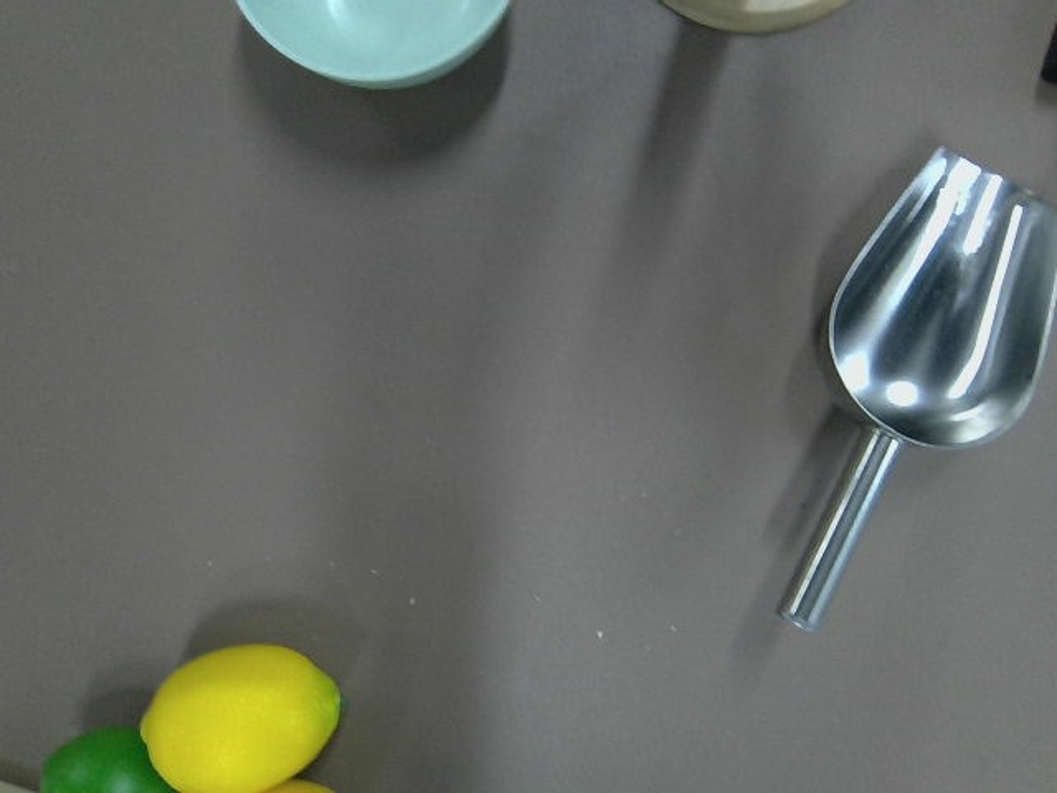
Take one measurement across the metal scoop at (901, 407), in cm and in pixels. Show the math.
Actual span ≈ 22.9 cm
Edges: (794, 623), (1014, 183)
Apparent span = √((1014 - 794)² + (623 - 183)²) = 492 px
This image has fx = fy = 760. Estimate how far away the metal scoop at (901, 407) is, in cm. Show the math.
Distance = focal length · actual span / apparent span = 760 · 22.9 / 492 = 35.4 cm
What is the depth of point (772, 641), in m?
0.386
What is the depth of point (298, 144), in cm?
38.4
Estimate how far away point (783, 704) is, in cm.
38.7
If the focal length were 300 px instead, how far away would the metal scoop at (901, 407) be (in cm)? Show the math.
Distance = focal length · actual span / apparent span = 300 · 22.9 / 492 = 14.0 cm
